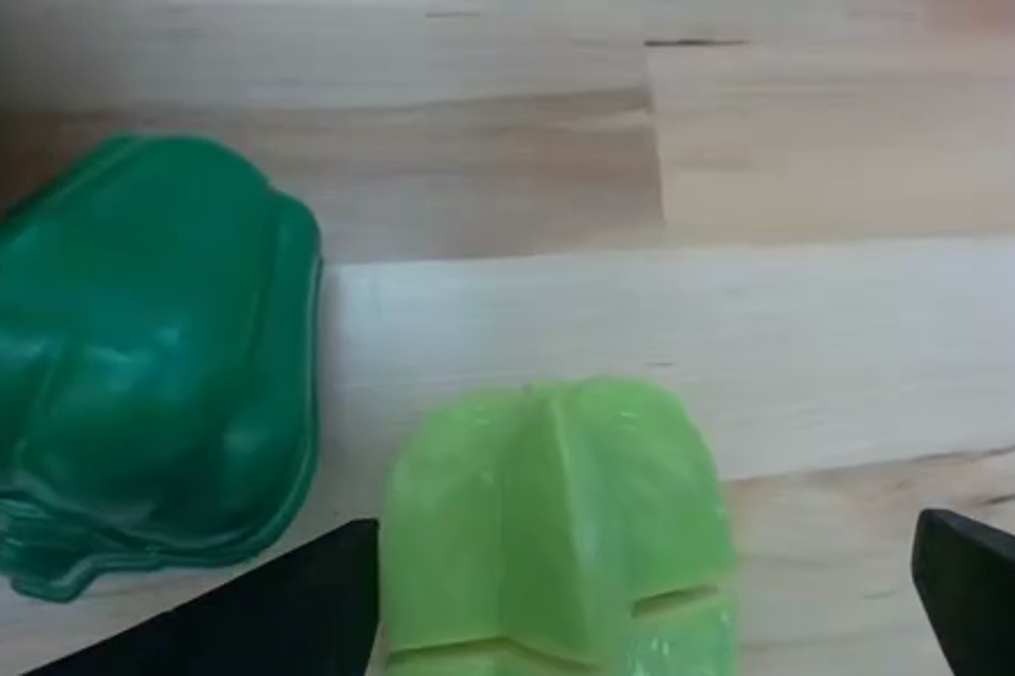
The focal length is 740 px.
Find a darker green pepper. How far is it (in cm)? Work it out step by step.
Location: (101, 355)
Edge pixels: (0, 216), (268, 547)
Size in pixels = √((268 - 0)² + (547 - 216)²) = 426 px
Actual size ≈ 4.8 cm
Distance from the camera = focal length · actual size / size in pixels = 740 · 4.8 / 426 = 8.3 cm
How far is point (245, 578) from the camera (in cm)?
8.5
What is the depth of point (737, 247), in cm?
13.9
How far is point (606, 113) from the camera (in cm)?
13.4
